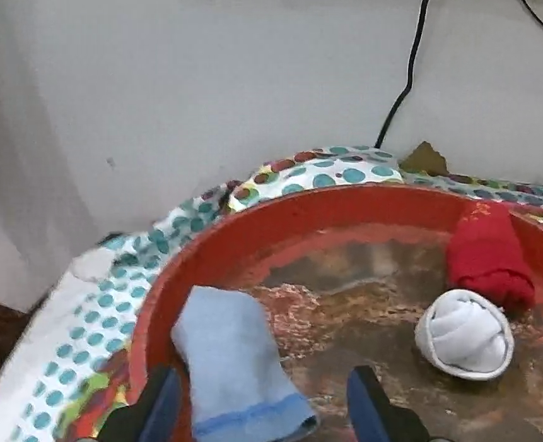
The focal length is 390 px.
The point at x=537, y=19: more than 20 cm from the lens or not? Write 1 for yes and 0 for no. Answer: 1
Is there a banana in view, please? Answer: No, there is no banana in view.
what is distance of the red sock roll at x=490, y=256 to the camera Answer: 24 cm
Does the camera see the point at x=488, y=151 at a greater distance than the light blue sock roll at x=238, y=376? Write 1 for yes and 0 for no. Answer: 1
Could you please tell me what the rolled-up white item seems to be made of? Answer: It seems to be made of soft fabric.
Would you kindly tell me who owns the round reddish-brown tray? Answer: I'm sorry, but I can't tell from the photo who owns the tray.
